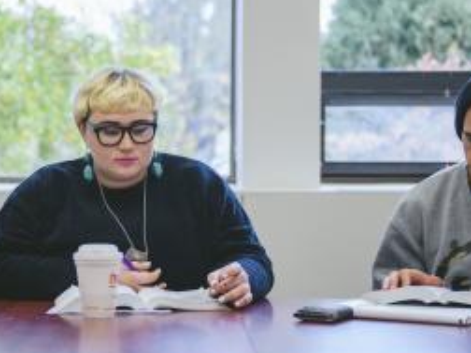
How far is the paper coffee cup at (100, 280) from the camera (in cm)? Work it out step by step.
Opposite edges: (98, 244), (98, 316)
Real span ≈ 15.8 cm
Span in the image = 316 - 244 = 72 px
Focal length ≈ 1170 px
Depth = focal length × real span / span in the image = 1170 × 15.8 / 72 = 256.8 cm
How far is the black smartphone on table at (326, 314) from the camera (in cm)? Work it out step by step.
Opposite edges: (293, 314), (353, 314)
Real span ≈ 13.0 cm
Span in the image = 353 - 293 = 60 px
Depth = focal length × real span / span in the image = 1170 × 13.0 / 60 = 253.5 cm
